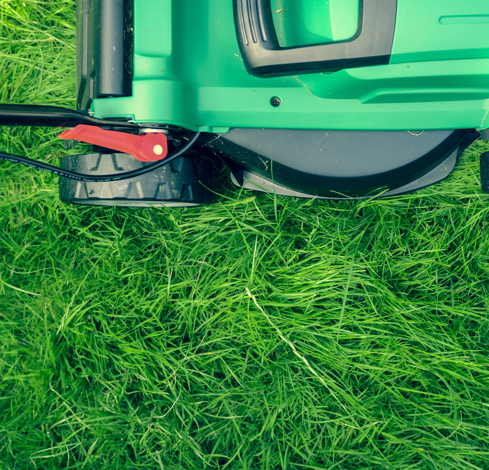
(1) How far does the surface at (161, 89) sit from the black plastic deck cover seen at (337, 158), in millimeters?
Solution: about 187 mm
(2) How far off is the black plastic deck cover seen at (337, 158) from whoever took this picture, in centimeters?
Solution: about 50.7 cm
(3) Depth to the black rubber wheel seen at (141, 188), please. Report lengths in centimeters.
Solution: about 52.3 cm
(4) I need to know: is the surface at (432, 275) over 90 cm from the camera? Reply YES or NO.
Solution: NO
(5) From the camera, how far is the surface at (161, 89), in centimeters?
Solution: about 45.8 cm
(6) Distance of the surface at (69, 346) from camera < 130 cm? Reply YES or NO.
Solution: YES
